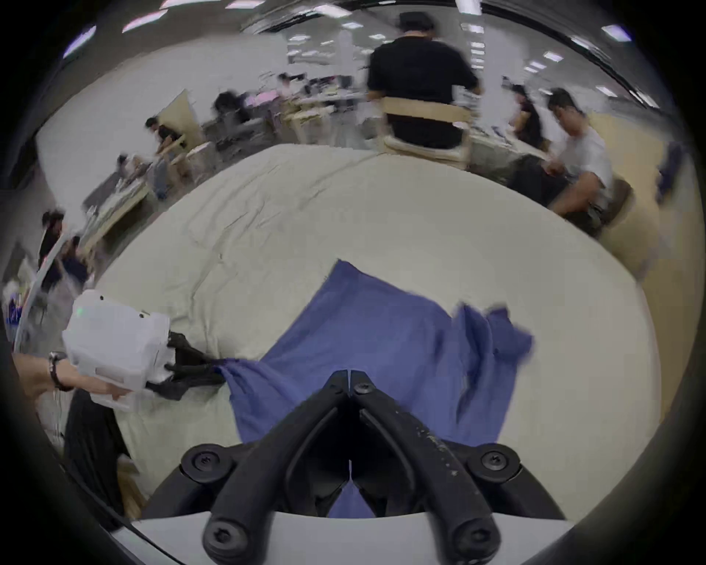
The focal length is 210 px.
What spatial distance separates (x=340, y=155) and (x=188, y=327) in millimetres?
762

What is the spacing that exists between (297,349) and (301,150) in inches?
34.81

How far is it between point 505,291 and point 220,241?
60.6cm

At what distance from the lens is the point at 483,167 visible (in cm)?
122.6

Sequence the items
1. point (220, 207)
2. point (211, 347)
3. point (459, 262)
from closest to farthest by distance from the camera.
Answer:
1. point (211, 347)
2. point (459, 262)
3. point (220, 207)

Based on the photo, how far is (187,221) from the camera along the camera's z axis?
0.49 metres

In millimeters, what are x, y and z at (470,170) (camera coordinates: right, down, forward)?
(913, -883, 1311)

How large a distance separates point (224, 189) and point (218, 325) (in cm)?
56.2

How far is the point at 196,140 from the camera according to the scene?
1.91 m

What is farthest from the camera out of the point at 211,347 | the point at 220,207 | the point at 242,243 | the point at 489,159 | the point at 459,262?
the point at 489,159

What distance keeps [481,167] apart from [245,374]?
5.931ft

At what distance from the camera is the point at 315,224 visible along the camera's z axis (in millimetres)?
431

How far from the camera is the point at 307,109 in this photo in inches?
97.66

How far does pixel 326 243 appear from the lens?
0.39m

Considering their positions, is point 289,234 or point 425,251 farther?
point 289,234

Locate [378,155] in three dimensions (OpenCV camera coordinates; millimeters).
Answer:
(96, -494, 704)

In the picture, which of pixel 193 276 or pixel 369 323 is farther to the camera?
pixel 193 276

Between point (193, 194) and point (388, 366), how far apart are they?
90.8 cm

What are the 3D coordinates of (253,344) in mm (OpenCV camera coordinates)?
(-144, 89, 271)

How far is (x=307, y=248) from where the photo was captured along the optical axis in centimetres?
38.5

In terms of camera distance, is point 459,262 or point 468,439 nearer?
point 468,439

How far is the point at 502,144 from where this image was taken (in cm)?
108.3

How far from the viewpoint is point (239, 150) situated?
2.72 metres
